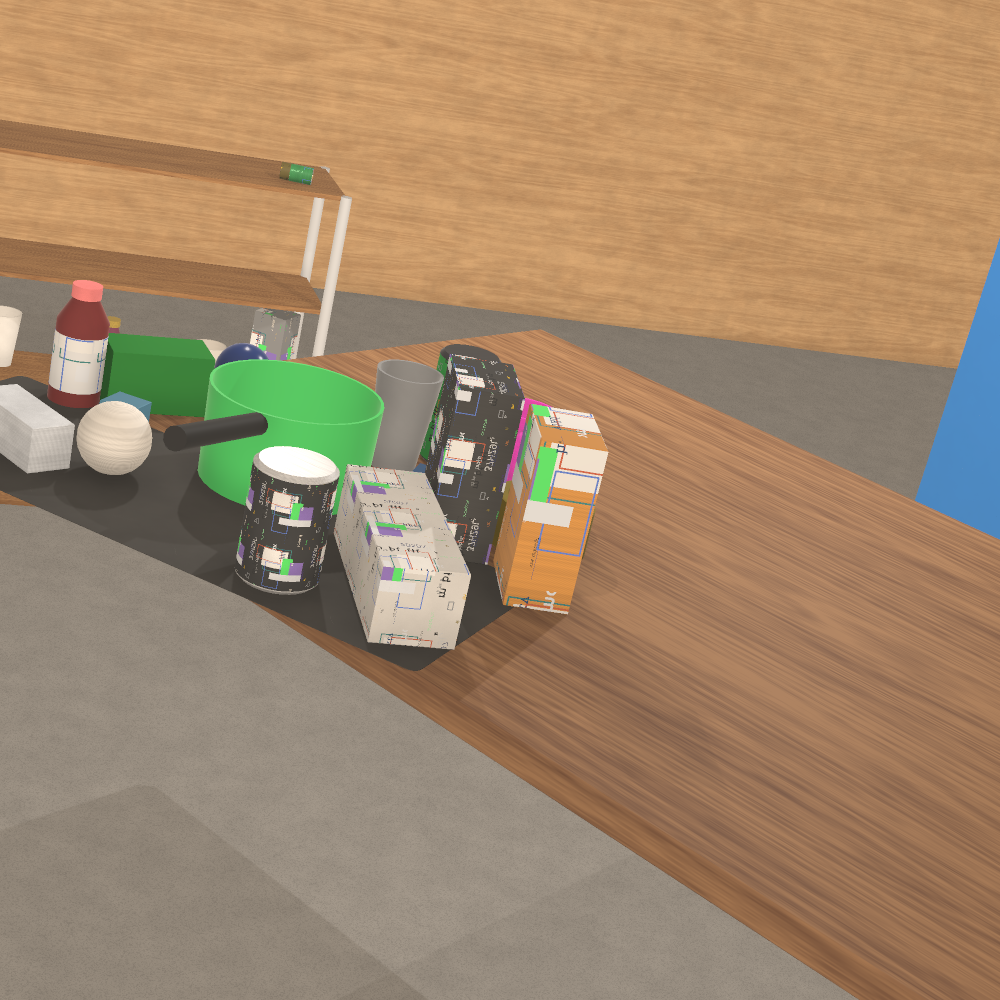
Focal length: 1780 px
Kindly provide the distance between pixel <205, 788> and the ball at <114, 438>.
A: 0.3 meters B: 0.6 meters C: 1.2 meters D: 0.2 meters
C
Kindly provide the distance between the box at <400, 558> and the block at <33, 432>.
A: 0.2 meters B: 0.4 meters
B
Kindly provide the distance between pixel <119, 354> and pixel <358, 482>. Report lengths in m. A rough figure will do.
0.4 meters
Kindly provide the distance between pixel <401, 547> and pixel <506, 67>.
A: 3.9 meters B: 2.7 meters
A
